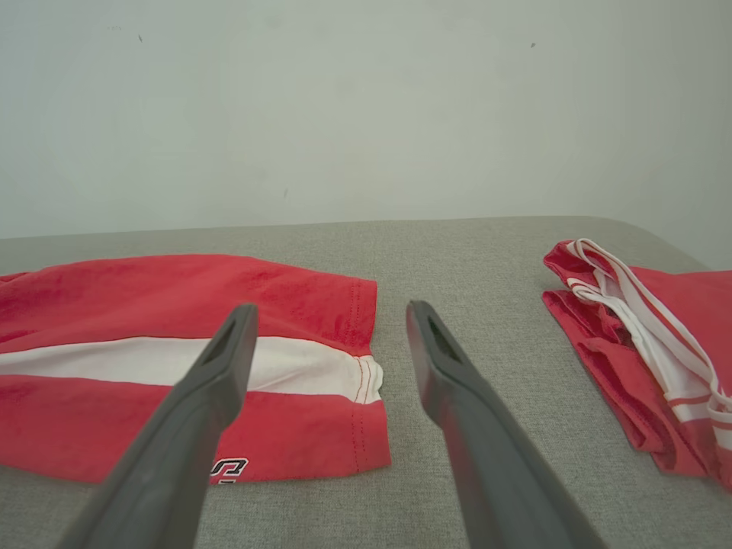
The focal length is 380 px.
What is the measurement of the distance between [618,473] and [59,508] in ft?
0.949

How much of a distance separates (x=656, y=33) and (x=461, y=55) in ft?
0.894

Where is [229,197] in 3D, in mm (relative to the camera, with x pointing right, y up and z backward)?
(-241, 136, -659)

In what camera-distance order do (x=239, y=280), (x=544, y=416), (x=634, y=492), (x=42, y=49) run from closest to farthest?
1. (x=634, y=492)
2. (x=544, y=416)
3. (x=239, y=280)
4. (x=42, y=49)

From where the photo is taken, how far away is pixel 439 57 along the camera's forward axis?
56.9 centimetres

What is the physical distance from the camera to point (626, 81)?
58.2 cm

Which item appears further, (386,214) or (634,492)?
(386,214)

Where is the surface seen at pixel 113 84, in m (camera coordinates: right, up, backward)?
(-0.395, 0.299, -0.580)

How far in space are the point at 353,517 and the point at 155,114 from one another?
0.660m

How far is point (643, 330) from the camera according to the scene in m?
0.243

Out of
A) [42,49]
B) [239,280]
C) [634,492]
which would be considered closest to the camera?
[634,492]

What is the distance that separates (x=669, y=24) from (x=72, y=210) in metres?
1.001

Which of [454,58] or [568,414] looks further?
[454,58]

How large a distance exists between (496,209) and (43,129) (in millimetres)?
780

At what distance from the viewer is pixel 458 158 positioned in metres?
0.629

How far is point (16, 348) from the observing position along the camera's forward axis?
208 millimetres

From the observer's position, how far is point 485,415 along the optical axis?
72 mm

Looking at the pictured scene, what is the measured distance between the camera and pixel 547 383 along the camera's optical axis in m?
0.234

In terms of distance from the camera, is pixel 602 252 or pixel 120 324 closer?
pixel 120 324

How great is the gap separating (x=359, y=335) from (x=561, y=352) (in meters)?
0.137

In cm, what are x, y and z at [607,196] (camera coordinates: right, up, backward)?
(40.4, 13.0, -65.3)

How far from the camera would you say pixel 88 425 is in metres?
0.188

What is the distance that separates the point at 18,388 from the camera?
19.2 centimetres
